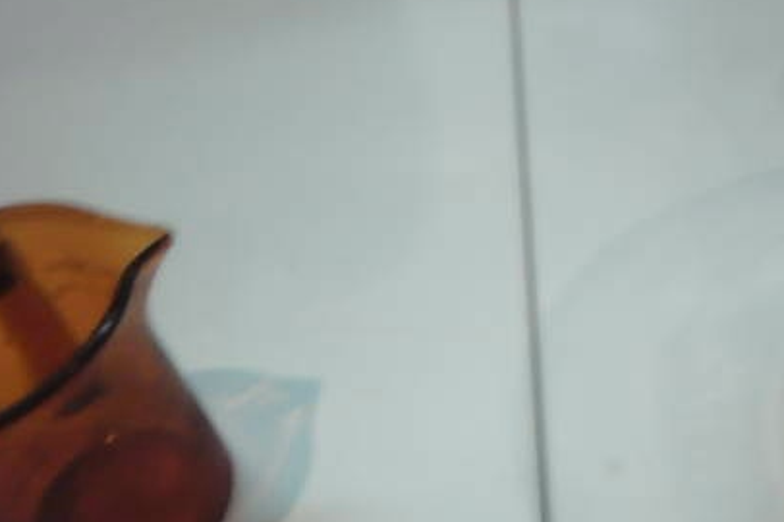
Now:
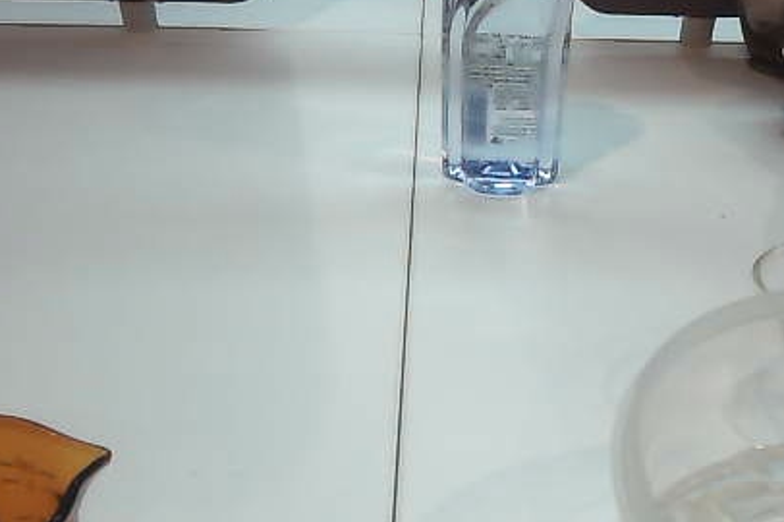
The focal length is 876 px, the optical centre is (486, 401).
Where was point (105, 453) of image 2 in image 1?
[162, 234]
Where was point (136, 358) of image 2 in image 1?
[211, 150]
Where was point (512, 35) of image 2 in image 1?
out of view
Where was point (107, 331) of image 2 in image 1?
[176, 125]
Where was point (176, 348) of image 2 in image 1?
[254, 132]
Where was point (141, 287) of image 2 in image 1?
[207, 69]
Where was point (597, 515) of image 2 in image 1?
out of view
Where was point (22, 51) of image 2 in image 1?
out of view
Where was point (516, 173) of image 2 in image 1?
out of view
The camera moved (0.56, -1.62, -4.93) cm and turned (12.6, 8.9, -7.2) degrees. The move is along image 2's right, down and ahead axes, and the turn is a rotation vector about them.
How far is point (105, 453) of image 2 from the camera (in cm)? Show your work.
Same point in image 1: (162, 234)
Lens distortion: small
With the camera's turn undone = (162, 234) rotated by (-12.6, -8.9, 7.2) degrees = (19, 374)
Shift in x = 19 - 105 = -86 px
Pixels from centre = 19 - 486 = -467 px
Depth = (focal length * move right - pixels from centre * move ahead) / shift = (876 * 0.56 - (-467) * (-4.93)) / (-86) = (490.56 - 2302.31) / (-86) = -1811.75 / (-86) = 21.1 cm
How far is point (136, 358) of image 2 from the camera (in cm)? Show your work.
Same point in image 1: (211, 150)
Lens distortion: small
With the camera's turn undone = (211, 150) rotated by (-12.6, -8.9, 7.2) degrees = (91, 299)
Shift in y = 299 - 358 = -59 px
Pixels from centre = 299 - 401 = -102 px
Depth = (focal length * move down - pixels from centre * move ahead) / shift = (876 * (-1.62) - (-102) * (-4.93)) / (-59) = (-1419.12 - 502.86) / (-59) = -1921.98 / (-59) = 32.6 cm
